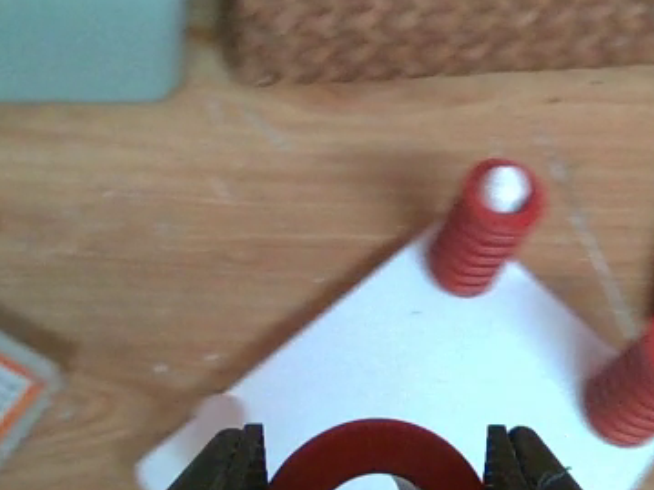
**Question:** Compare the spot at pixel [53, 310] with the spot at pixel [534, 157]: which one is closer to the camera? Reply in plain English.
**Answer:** Should be the spot at pixel [53, 310].

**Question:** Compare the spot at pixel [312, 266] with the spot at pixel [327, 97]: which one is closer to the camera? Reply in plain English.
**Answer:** Should be the spot at pixel [312, 266].

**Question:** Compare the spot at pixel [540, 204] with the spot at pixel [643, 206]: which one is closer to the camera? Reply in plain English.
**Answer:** Should be the spot at pixel [540, 204].

